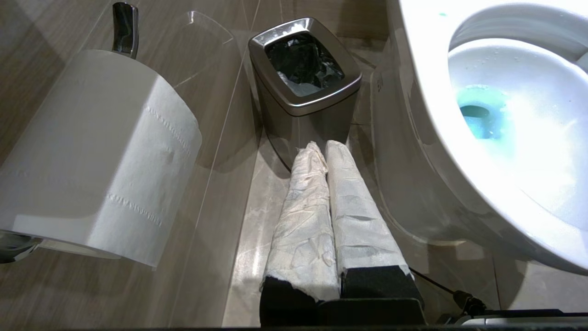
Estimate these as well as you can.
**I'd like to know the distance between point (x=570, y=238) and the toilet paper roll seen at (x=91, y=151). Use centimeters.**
~44.0cm

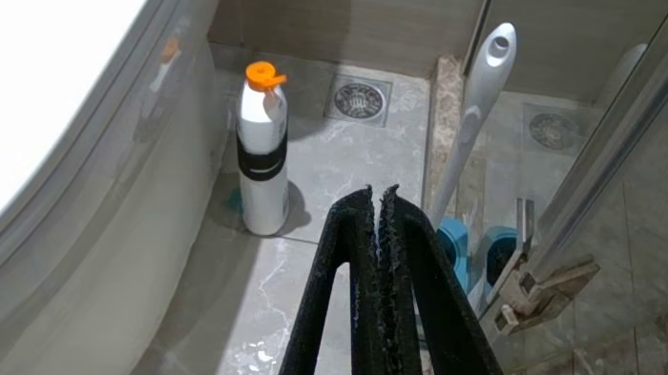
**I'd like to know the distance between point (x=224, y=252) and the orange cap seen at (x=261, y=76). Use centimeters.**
~28.0cm

